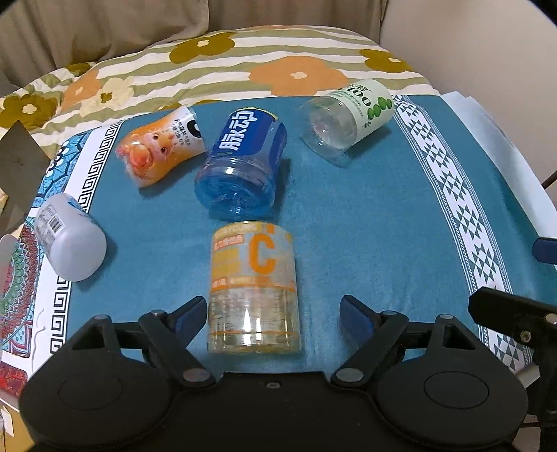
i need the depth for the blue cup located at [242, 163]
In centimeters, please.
18 centimeters
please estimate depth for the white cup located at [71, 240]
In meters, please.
0.17 meters
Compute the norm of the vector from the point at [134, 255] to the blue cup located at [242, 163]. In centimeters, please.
13 centimeters
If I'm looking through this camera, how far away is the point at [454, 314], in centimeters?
18 centimeters
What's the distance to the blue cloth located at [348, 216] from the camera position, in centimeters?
23 centimeters
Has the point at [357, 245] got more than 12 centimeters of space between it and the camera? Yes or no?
yes
